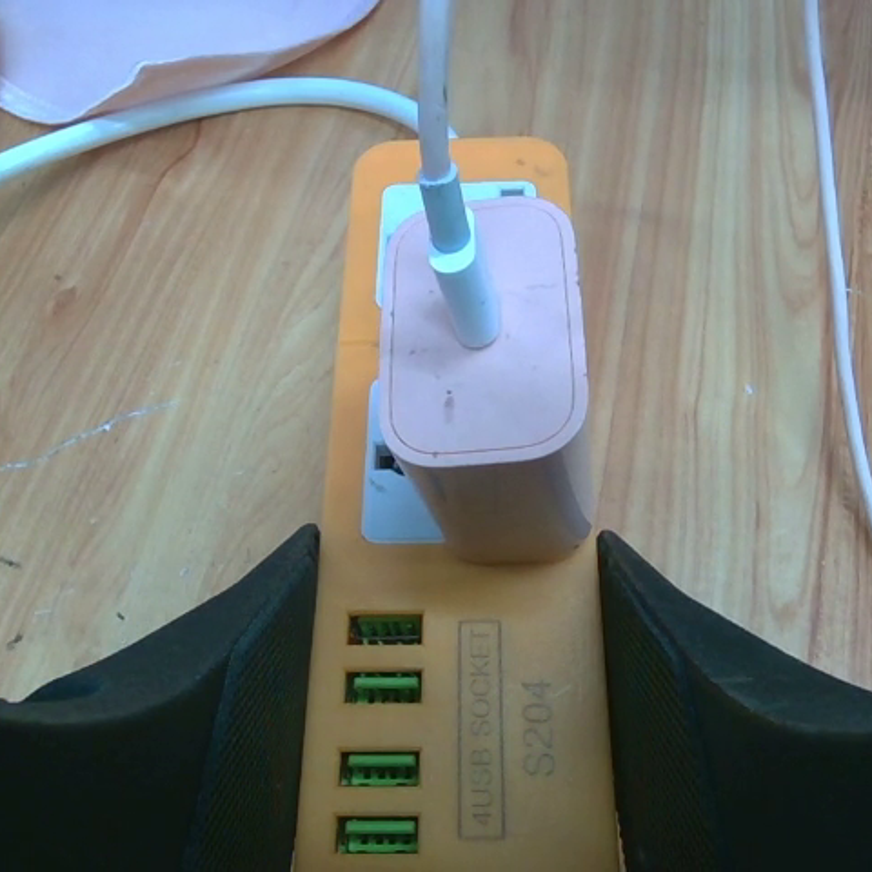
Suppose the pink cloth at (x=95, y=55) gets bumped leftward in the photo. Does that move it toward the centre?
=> No
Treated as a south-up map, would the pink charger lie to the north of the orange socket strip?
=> No
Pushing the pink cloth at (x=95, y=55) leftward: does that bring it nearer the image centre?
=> No
